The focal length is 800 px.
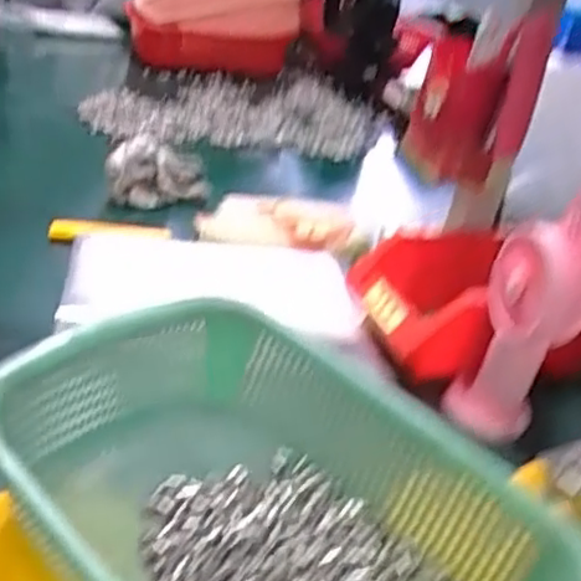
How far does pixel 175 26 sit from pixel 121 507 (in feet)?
3.621

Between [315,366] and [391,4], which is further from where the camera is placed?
[391,4]

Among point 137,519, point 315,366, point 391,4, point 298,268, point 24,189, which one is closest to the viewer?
point 137,519

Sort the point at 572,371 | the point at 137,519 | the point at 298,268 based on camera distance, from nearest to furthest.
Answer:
the point at 137,519 < the point at 572,371 < the point at 298,268

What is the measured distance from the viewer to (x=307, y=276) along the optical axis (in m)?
0.808

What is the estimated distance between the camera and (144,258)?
0.757 meters

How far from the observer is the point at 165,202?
888 mm

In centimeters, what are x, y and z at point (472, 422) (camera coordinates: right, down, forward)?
(13.2, 9.7, 60.2)

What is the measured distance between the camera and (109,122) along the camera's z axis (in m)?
1.093

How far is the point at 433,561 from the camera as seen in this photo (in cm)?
45.5

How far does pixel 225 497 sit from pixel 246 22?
112.3 cm

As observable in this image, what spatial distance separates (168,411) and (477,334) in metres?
0.239

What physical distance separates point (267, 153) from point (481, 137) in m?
0.513

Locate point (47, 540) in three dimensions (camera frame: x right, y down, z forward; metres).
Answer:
(-0.104, 0.108, 0.331)

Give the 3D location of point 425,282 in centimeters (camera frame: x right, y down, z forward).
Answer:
(11.2, -0.6, 69.9)

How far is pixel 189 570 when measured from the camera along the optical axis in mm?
401

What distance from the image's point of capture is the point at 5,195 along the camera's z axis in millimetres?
1051

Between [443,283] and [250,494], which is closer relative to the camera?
[250,494]

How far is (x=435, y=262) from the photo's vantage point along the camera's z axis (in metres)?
0.695

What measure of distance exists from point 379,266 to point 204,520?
0.316 m

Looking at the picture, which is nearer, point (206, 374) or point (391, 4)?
point (206, 374)

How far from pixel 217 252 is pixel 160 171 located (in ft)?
0.448

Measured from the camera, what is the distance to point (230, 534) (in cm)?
42.3
